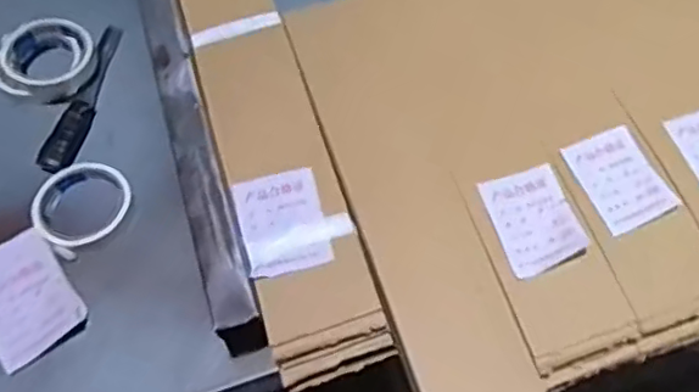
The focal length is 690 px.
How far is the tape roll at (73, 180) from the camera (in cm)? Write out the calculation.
Edges: (30, 207), (132, 206)
Real size across the line of sight ≈ 10.5 cm
Apparent size = √((132 − 30)² + (207 − 206)²) = 102 px
Depth = focal length × real size ÷ apparent size = 690 × 10.5 ÷ 102 = 71.0 cm
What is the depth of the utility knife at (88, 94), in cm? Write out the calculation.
Edges: (121, 30), (44, 172)
Real size across the line of sight ≈ 18.7 cm
Apparent size = √((121 − 44)² + (172 − 30)²) = 162 px
Depth = focal length × real size ÷ apparent size = 690 × 18.7 ÷ 162 = 79.6 cm
